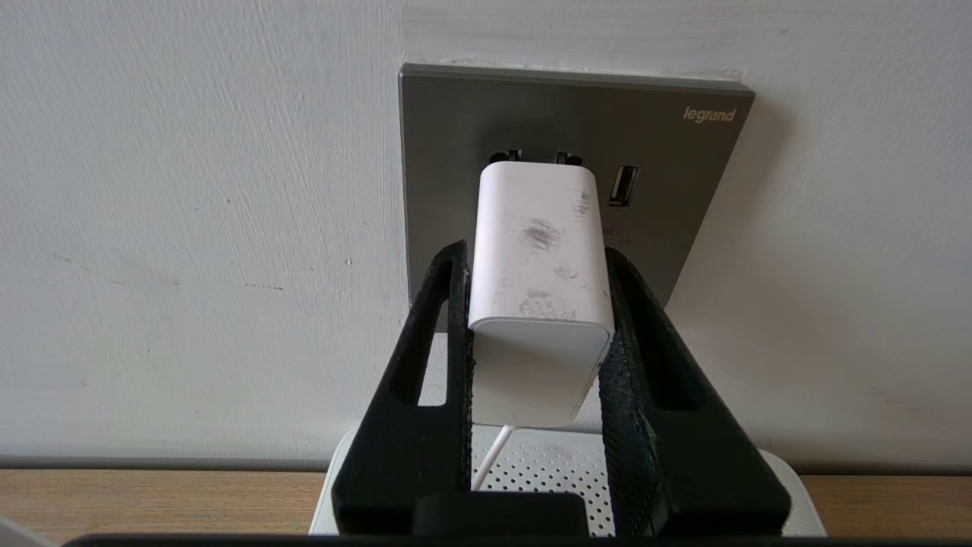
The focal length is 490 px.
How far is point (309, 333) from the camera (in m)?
0.19
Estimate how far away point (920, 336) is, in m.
0.19
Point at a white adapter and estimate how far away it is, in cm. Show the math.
Pixel: (539, 258)
Opposite edges: (471, 294), (609, 294)
Size in the image = 609 - 471 = 138 px
True size ≈ 2.9 cm
Depth = focal length × true size / size in the image = 490 × 2.9 / 138 = 10.3 cm
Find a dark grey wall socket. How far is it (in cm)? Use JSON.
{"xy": [456, 153], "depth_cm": 13.1}
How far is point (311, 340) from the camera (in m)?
0.19
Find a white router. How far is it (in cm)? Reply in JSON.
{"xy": [547, 472], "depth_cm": 21.5}
